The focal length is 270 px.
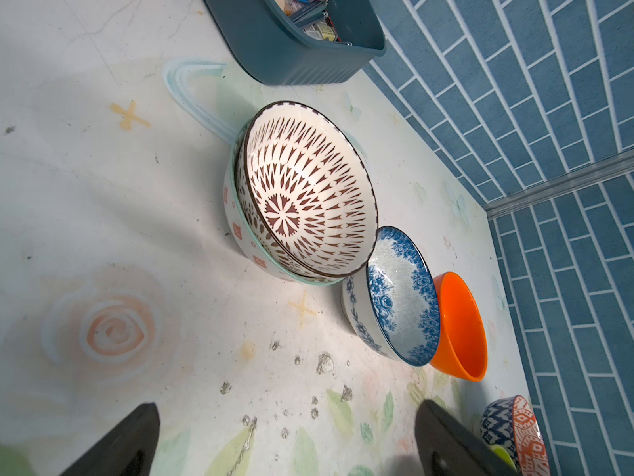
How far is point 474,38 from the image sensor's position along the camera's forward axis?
19.52 inches

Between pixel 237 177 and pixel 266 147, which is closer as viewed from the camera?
pixel 237 177

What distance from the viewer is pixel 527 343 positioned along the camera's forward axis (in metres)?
0.702

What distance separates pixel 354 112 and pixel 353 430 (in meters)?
0.388

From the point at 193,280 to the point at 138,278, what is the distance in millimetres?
33

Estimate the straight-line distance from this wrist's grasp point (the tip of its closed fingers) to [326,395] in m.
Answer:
0.147

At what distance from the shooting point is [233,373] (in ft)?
0.555

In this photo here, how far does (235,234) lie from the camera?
0.168 meters

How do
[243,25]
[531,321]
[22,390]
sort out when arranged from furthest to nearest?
[531,321] > [243,25] > [22,390]

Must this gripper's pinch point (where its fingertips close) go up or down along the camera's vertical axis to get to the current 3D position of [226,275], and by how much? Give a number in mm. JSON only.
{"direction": "up", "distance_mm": 29}

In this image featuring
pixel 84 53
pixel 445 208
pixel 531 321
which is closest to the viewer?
pixel 84 53

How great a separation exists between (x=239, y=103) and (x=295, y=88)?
97 mm

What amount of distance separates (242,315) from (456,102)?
23.99 inches

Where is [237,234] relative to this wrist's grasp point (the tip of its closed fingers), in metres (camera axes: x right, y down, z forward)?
(-0.040, -0.057, 0.072)

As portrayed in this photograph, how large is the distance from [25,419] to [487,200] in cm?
100.5

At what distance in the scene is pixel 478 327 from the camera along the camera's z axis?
1.113 feet

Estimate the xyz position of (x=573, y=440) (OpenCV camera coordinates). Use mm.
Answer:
(533, 397, 603)

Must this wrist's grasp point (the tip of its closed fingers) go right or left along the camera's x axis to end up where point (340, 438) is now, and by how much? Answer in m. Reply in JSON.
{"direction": "right", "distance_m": 0.030}

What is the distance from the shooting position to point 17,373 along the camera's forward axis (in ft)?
0.325

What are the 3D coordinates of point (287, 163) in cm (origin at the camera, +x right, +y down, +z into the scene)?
(-2.6, -5.7, 22.1)

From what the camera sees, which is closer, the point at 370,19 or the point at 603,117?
the point at 370,19

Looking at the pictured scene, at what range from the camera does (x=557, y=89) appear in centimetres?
57.8

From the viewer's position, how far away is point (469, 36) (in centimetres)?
49.4

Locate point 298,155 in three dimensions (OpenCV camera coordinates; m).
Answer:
(-0.017, -0.062, 0.222)

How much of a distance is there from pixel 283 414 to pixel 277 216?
140 mm

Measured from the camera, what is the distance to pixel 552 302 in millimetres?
695

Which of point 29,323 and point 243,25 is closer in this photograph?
point 29,323
